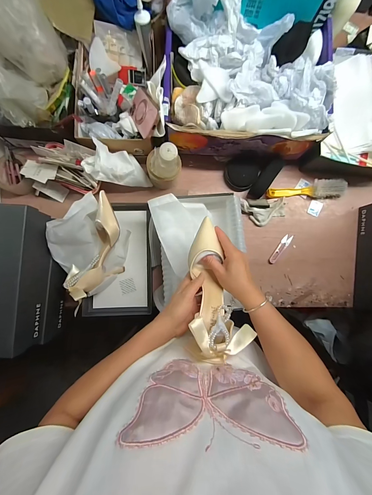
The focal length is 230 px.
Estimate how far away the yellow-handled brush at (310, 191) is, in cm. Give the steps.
Opposite edges: (268, 189), (346, 189)
Real span parallel to the image plane ≈ 22.9 cm
Span in pixels = 346 - 268 = 78 px
Distance from the camera = focal length · real span / span in pixels = 230 · 22.9 / 78 = 67.5 cm
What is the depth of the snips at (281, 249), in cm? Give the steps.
Opposite edges: (291, 235), (270, 264)
Real span parallel to the image plane ≈ 10.2 cm
Span in pixels = √((291 - 270)² + (264 - 235)²) = 36 px
Distance from the camera = focal length · real span / span in pixels = 230 · 10.2 / 36 = 65.2 cm
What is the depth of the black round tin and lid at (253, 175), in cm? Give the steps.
Opposite edges: (224, 169), (281, 169)
Real span parallel to the image plane ≈ 16.0 cm
Span in pixels = 281 - 224 = 57 px
Distance from the camera = focal length · real span / span in pixels = 230 · 16.0 / 57 = 64.6 cm
